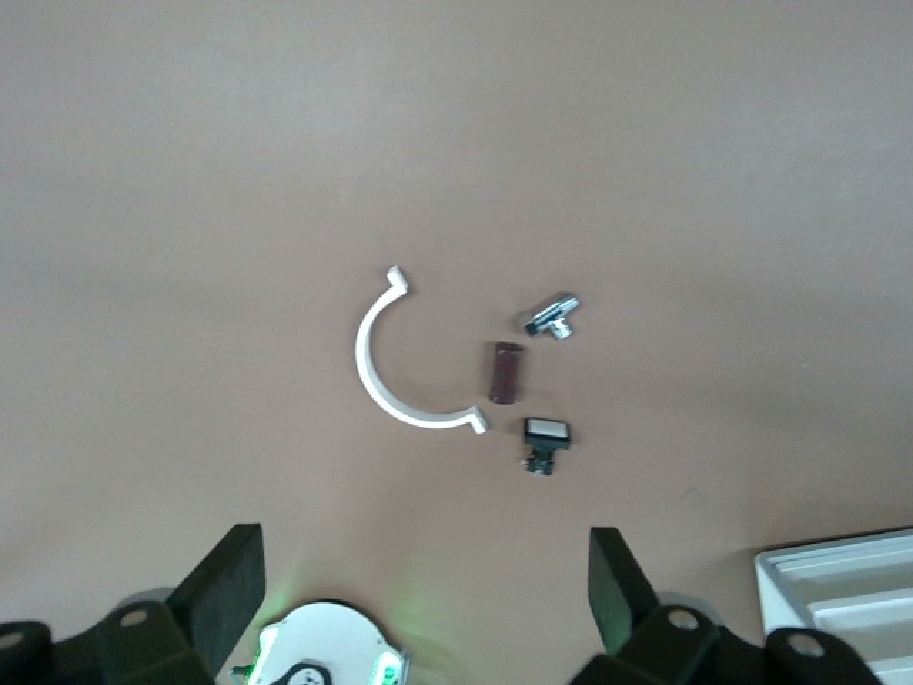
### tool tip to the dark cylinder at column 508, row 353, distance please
~41.2 centimetres

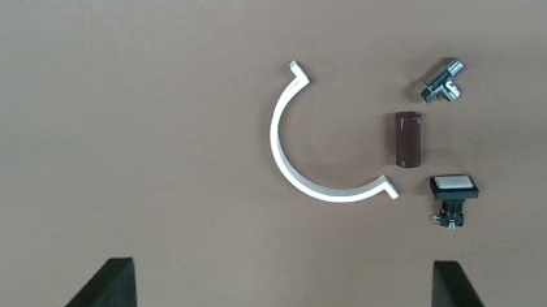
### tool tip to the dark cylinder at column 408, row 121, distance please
~42.5 centimetres

